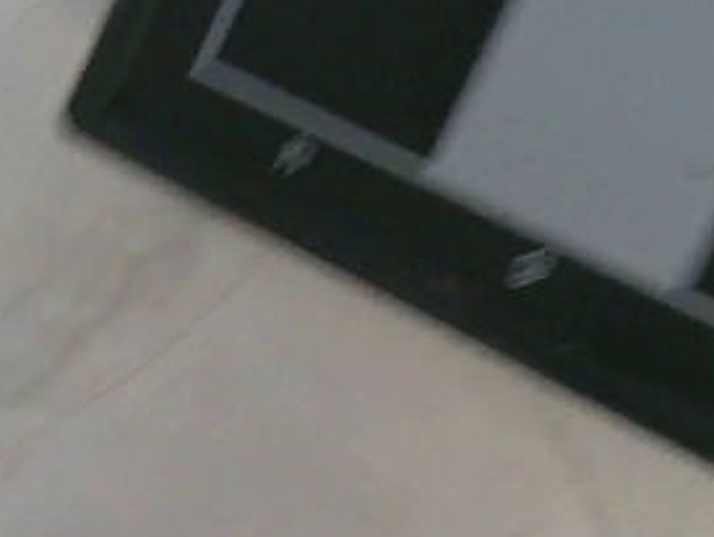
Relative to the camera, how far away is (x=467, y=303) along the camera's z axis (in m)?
0.15

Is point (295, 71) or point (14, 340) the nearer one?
point (295, 71)

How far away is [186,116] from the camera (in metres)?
0.17

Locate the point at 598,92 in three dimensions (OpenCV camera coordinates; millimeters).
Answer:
(34, -24, 150)

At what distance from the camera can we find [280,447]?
19.8cm

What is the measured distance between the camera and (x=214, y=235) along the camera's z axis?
0.20 meters

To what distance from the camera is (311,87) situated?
16.0cm

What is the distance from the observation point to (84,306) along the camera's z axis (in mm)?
211

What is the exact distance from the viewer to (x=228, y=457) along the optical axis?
0.656 ft

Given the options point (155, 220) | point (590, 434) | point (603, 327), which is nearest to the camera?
point (603, 327)

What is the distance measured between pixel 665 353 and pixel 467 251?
3.1cm

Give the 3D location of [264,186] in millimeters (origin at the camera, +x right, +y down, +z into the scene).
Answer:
(-14, -12, 160)

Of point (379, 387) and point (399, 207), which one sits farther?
point (379, 387)

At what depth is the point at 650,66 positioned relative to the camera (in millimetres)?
148

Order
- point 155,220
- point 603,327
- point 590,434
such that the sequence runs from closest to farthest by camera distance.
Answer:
point 603,327 < point 590,434 < point 155,220

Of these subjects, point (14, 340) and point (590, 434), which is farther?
point (14, 340)

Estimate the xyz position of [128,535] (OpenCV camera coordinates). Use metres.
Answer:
(-0.047, 0.055, 0.203)

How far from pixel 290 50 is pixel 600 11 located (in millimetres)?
46

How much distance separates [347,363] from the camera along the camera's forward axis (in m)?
0.20

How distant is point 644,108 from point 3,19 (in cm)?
14.0

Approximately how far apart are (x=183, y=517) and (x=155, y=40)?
92 mm

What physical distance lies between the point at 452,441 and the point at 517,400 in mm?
14

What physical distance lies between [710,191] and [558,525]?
0.230 feet
